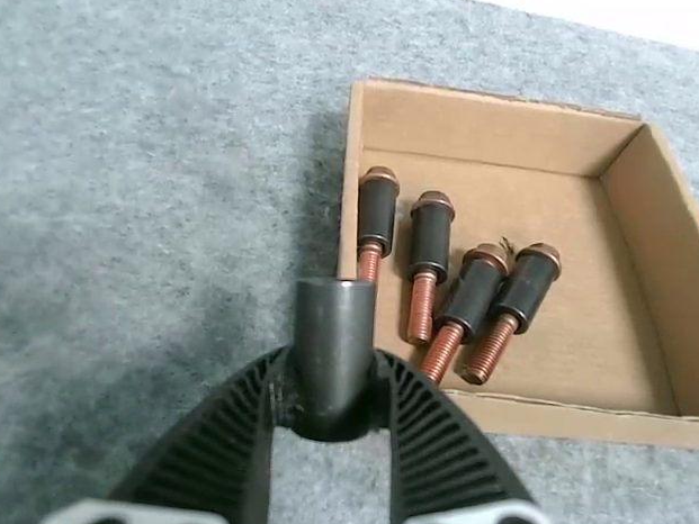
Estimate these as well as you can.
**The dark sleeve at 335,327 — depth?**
around 11.4 centimeters

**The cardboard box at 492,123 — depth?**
around 25.4 centimeters

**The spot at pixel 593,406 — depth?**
around 19.9 centimeters

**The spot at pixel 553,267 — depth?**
around 22.0 centimeters

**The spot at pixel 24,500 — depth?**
around 15.3 centimeters

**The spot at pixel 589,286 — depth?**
around 23.6 centimeters

